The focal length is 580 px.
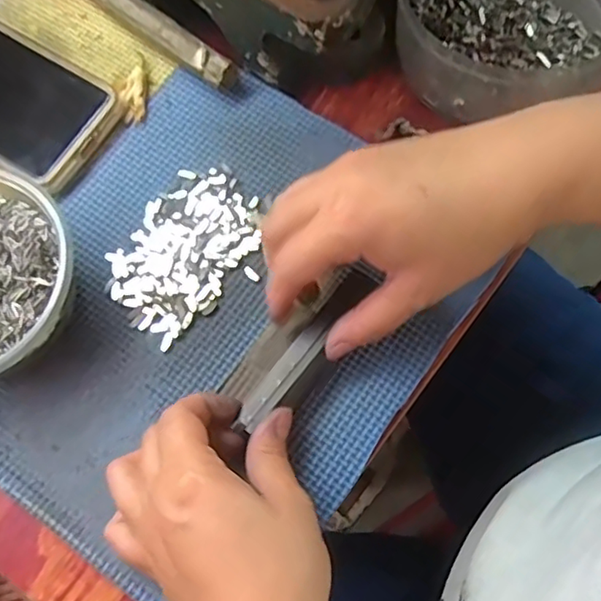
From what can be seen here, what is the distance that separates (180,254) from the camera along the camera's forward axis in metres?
0.335

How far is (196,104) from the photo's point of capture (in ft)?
1.244

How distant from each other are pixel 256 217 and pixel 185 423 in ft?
0.443

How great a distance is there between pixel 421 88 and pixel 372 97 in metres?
0.032

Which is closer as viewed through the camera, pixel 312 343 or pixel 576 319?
pixel 312 343

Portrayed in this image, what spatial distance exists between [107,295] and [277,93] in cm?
16.0

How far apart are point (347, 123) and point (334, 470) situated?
22.1 cm

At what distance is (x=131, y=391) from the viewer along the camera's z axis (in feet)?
1.020

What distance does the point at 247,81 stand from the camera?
383 millimetres

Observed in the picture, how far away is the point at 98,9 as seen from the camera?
1.360 feet

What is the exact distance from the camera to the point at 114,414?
1.009 ft

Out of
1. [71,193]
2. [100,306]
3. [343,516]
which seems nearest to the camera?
[100,306]

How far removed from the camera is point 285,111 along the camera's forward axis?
0.374 m

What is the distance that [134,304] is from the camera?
328 mm

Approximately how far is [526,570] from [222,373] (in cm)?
18.6

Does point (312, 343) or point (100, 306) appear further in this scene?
point (100, 306)

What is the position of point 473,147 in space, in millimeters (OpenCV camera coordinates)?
(70, -59, 242)

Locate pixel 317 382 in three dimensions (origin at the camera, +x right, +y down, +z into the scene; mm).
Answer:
(9, 44, 302)

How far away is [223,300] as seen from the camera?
0.327 meters

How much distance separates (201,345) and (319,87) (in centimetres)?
18.4

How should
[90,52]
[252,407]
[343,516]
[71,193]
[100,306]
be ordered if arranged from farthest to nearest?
[343,516] > [90,52] > [71,193] > [100,306] > [252,407]

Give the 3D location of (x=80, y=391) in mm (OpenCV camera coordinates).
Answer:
(-118, 50, 314)

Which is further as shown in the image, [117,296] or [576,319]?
[576,319]
